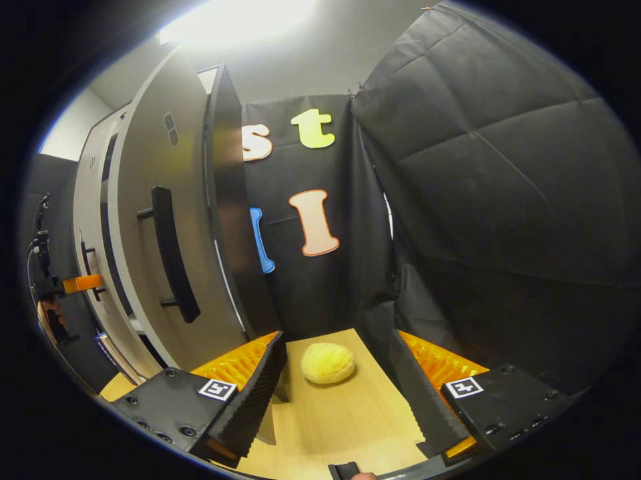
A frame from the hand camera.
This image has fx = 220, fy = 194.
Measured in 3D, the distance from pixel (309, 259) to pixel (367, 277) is 28 cm.
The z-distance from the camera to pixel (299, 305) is 91 cm.
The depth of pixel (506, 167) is 29 cm.
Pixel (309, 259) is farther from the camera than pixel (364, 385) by 47 cm.
